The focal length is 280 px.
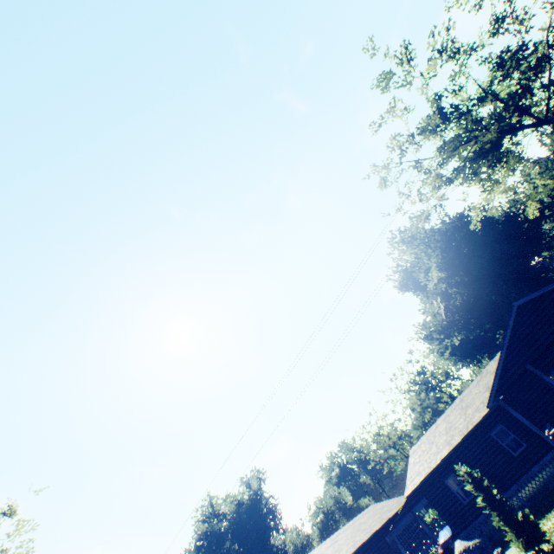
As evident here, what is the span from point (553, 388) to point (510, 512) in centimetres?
992

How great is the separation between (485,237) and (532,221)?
456 inches

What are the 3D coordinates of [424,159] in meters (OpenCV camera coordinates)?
(9.75, -7.75, 18.30)

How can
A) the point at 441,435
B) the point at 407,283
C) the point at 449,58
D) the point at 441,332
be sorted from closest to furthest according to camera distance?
the point at 449,58 → the point at 441,435 → the point at 441,332 → the point at 407,283

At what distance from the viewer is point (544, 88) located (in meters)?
14.5

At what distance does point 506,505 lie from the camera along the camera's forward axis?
12.1 m

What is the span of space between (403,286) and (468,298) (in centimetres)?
1054

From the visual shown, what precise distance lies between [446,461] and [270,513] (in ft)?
201

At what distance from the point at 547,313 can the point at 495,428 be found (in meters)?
9.46

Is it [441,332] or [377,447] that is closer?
[441,332]

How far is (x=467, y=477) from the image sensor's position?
13359mm

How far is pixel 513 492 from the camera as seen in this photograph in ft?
58.9

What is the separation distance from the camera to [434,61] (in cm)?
1574

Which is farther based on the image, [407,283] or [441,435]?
[407,283]

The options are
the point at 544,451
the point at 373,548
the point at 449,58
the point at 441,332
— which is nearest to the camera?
the point at 449,58

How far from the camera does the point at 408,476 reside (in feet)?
75.3

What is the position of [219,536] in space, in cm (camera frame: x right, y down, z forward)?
(-1329, 5987, 6397)

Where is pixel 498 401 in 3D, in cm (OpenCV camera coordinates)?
(1251, 702, 1566)

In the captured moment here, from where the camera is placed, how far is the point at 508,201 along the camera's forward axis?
5572 centimetres

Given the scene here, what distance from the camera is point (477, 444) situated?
19672 mm

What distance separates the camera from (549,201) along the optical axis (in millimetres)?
47812

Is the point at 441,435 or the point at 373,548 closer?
the point at 441,435

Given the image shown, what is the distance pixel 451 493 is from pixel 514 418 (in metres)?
7.19
